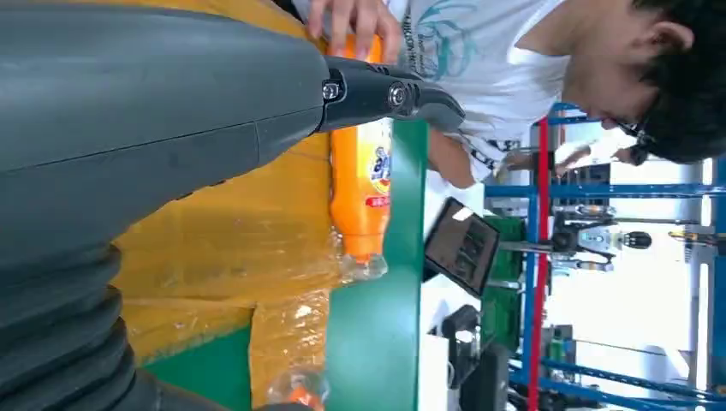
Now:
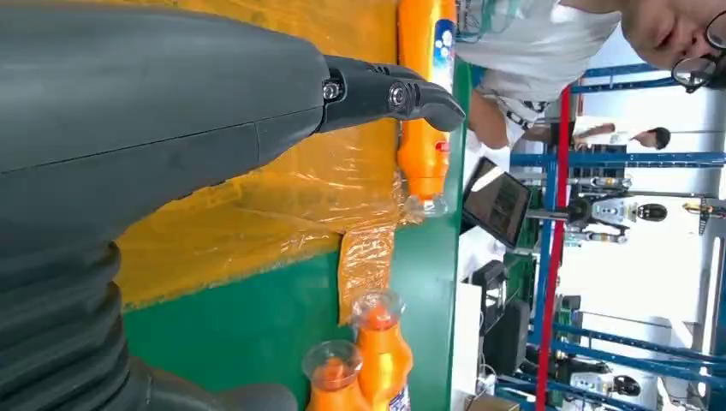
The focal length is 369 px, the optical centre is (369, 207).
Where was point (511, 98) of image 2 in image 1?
[475, 137]
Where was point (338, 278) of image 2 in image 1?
[249, 360]
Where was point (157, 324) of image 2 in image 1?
out of view
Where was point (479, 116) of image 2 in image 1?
[442, 155]
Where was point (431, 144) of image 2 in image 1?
[364, 199]
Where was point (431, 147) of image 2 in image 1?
[365, 202]
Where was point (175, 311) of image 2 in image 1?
out of view
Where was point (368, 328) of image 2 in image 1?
out of view
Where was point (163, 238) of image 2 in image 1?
out of view
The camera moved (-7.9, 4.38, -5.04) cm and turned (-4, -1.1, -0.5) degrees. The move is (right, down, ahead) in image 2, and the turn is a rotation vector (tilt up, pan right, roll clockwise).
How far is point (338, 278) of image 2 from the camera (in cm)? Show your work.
Same point in image 1: (249, 360)
Lens distortion: small
With the camera's turn undone = (249, 360) rotated by (4, 1.1, 0.5) degrees = (259, 329)
Shift in x = 259 - 338 = -79 px
Pixels from centre = 259 - 369 = -110 px
Depth = (focal length * move right - pixels from centre * move ahead) / shift = (369 * (-7.9) - (-110) * (-5.04)) / (-79) = (-2915.1 - 554.4) / (-79) = -3469.5 / (-79) = 43.9 cm
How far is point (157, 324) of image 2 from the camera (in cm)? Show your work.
Same point in image 1: out of view, so can't triangulate
Depth by eye ≈ 24.9 cm
